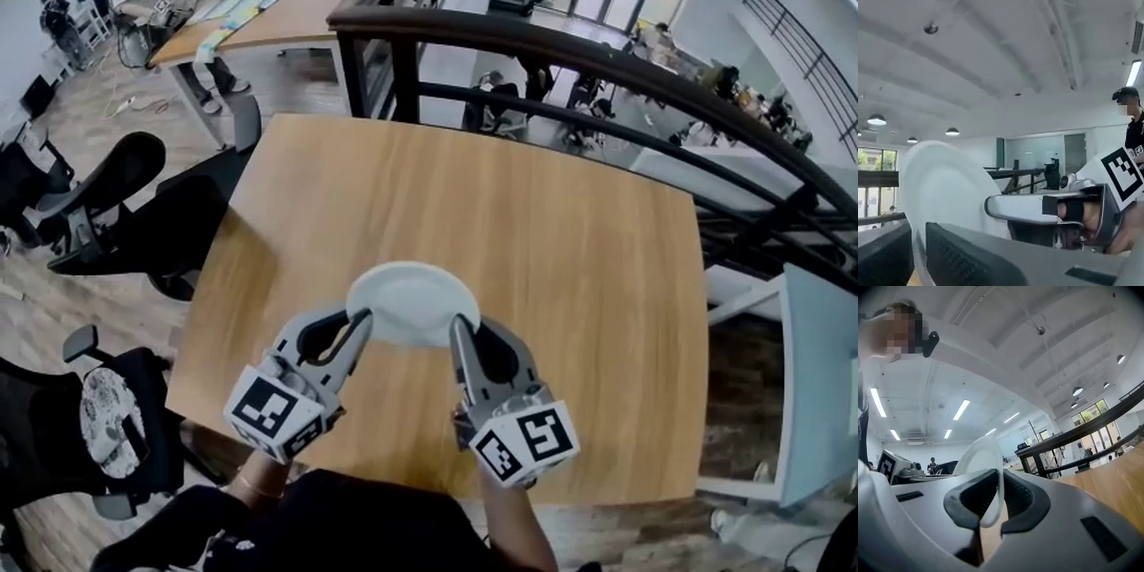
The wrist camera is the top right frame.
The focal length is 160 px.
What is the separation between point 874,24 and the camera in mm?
2055

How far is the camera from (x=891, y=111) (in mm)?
5572

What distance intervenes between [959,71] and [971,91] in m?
1.236

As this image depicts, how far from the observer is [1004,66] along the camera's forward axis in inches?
178.16

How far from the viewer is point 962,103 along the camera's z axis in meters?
6.347

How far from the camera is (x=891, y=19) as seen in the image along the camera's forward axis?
2.105 m

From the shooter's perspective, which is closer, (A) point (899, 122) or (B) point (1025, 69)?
(B) point (1025, 69)

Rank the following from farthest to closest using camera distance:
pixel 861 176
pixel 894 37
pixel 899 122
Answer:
pixel 899 122 → pixel 894 37 → pixel 861 176

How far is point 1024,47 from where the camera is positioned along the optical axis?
3.786 meters

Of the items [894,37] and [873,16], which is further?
[894,37]

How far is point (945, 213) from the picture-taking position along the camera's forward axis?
6.17 inches

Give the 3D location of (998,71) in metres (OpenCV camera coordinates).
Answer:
(0.030, -2.103, 4.705)

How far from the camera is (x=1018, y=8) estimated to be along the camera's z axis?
261.3 centimetres

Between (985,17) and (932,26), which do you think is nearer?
(932,26)

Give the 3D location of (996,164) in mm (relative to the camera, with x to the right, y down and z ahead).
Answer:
(-173, 880, 6797)

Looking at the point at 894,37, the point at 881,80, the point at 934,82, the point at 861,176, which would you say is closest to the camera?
the point at 861,176

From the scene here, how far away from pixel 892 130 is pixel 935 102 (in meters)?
2.482

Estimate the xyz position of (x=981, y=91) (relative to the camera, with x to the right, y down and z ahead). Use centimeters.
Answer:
(-61.0, -181.8, 569.5)

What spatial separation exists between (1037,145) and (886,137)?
21.061ft

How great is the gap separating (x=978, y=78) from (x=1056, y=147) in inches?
151.43

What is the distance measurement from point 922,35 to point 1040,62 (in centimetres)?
311.7

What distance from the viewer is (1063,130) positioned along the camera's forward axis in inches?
233.96

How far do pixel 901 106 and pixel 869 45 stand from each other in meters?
3.414
